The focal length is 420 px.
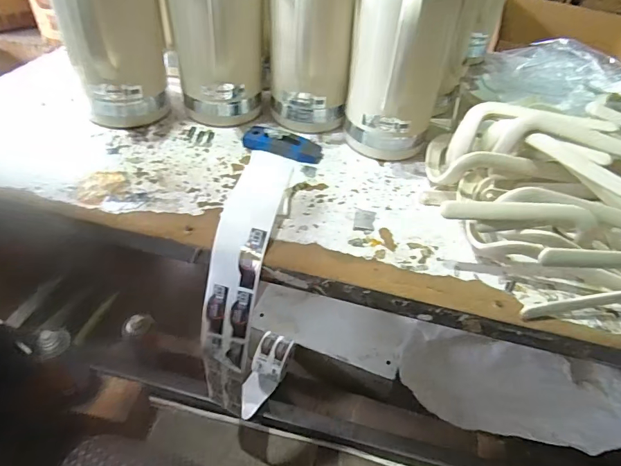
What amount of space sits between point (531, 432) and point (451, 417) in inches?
5.71

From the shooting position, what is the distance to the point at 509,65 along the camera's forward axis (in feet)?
3.444

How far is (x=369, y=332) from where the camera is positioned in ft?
3.411

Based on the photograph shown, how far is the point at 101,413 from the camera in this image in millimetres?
846

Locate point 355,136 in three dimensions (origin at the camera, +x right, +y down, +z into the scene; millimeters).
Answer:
(84, -178, 750)

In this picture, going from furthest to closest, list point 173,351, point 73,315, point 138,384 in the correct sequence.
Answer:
1. point 73,315
2. point 173,351
3. point 138,384

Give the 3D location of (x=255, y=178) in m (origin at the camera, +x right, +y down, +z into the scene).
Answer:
(-0.084, -0.085, 0.642)

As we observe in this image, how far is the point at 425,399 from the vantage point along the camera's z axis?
793 millimetres

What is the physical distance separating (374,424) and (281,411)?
0.221 metres

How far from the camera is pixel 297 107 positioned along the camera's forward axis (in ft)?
2.564

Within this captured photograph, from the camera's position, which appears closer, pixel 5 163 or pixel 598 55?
pixel 5 163

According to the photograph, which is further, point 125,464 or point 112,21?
point 112,21

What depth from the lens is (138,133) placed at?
75.2 cm

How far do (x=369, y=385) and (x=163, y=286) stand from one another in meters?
0.690

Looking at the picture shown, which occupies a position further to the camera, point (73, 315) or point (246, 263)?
point (73, 315)

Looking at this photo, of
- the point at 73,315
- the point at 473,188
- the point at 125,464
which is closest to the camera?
the point at 125,464

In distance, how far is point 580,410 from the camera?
0.731m

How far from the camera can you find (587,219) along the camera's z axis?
49.2cm

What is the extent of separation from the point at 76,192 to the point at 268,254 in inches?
11.83

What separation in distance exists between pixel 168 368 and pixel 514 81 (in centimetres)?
105.4

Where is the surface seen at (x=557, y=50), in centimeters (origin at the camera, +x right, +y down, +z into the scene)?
(66.3, -48.7, 106.0)

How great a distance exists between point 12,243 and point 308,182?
756 millimetres

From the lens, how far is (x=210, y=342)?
63.1cm
